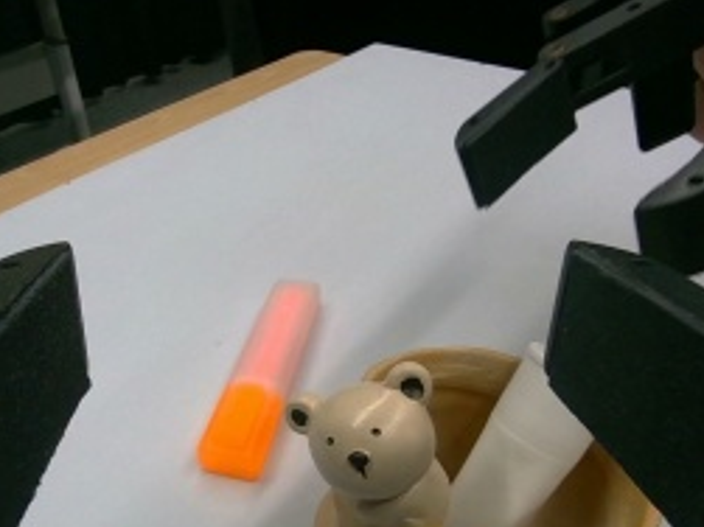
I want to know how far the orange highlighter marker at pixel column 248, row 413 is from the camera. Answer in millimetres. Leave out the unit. 246
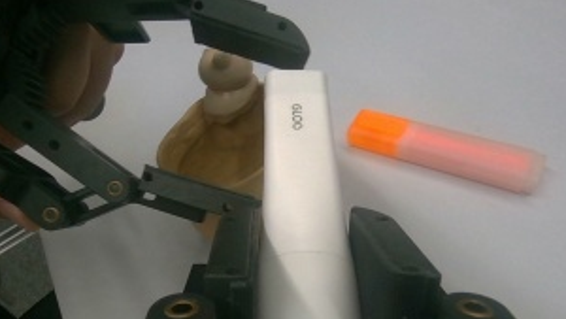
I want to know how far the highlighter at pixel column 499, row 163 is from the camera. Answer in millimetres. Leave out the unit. 231
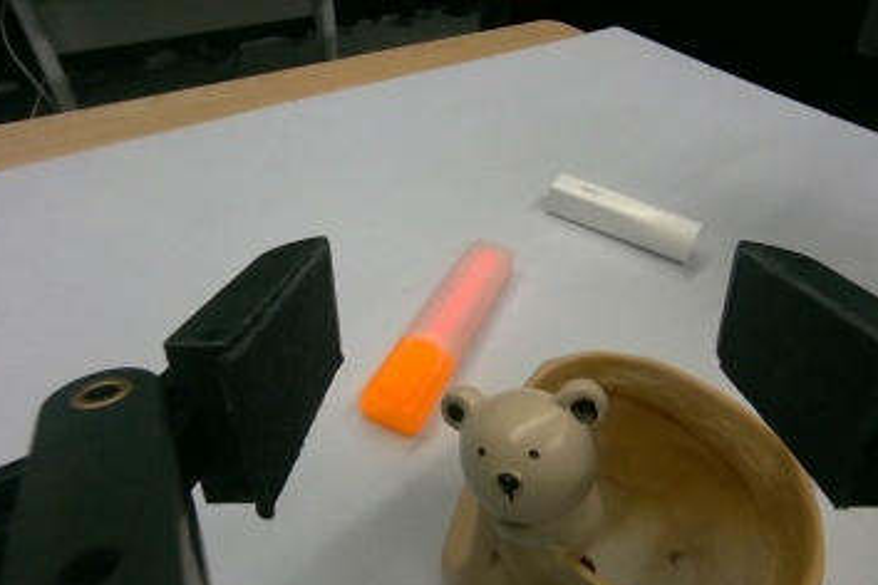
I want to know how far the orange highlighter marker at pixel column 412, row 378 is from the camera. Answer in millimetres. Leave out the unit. 214
